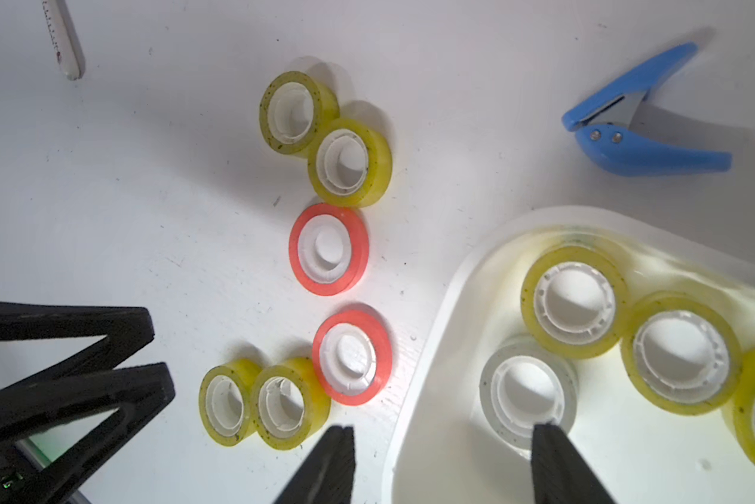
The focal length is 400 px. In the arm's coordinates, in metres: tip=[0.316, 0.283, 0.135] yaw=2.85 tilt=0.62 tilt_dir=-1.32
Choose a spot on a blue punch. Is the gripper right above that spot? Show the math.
Blue punch: at (645, 153)
Going straight down, the gripper lands at: (517, 336)
Gap right in the image ≈ 0.057 m
Gap up in the image ≈ 0.081 m
Image right, in the arm's axes = (cos(yaw), sin(yaw)) = (cos(2.85), sin(2.85)) = (-0.958, 0.287)
Image up, in the arm's axes = (-sin(yaw), cos(yaw)) = (-0.287, -0.958)
Move = gap right × image right + gap up × image up = 0.057 × (-0.958, 0.287) + 0.081 × (-0.287, -0.958) = (-0.078, -0.061) m
Target = tip + move = (0.316, 0.283) + (-0.078, -0.061) = (0.238, 0.222) m
Length of the move = √((-0.078)² + (-0.061)²) = 0.099 m
Lined up (within 0.02 m)? 0.099 ≥ 0.02, so no
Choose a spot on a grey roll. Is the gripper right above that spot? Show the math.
Grey roll: at (527, 394)
Going straight down, the gripper lands at: (517, 336)
Gap right in the image ≈ 0.004 m
Gap up in the image ≈ -0.029 m
Image right, in the arm's axes = (cos(yaw), sin(yaw)) = (cos(2.85), sin(2.85)) = (-0.958, 0.287)
Image up, in the arm's axes = (-sin(yaw), cos(yaw)) = (-0.287, -0.958)
Move = gap right × image right + gap up × image up = 0.004 × (-0.958, 0.287) + (-0.029) × (-0.287, -0.958) = (0.004, 0.029) m
Target = tip + move = (0.316, 0.283) + (0.004, 0.029) = (0.320, 0.312) m
Length of the move = √(0.004² + 0.029²) = 0.029 m
Lined up (within 0.02 m)? 0.029 ≥ 0.02, so no
